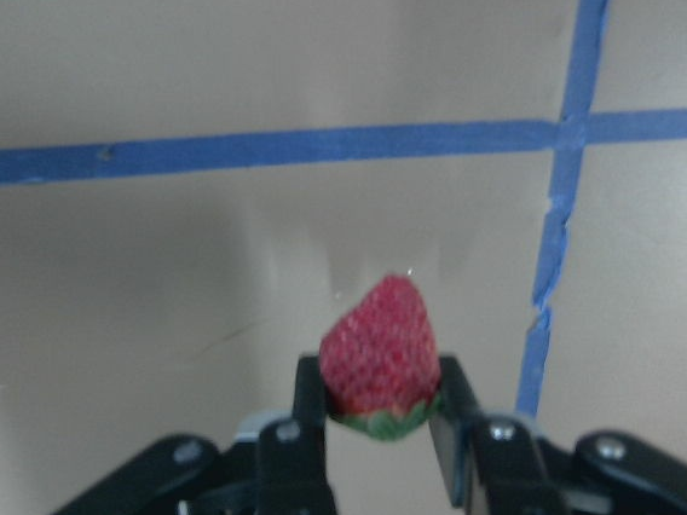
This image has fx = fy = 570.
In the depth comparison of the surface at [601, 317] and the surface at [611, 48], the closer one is the surface at [611, 48].
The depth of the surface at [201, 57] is 6.1 inches.
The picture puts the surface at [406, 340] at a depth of 5.2 inches.
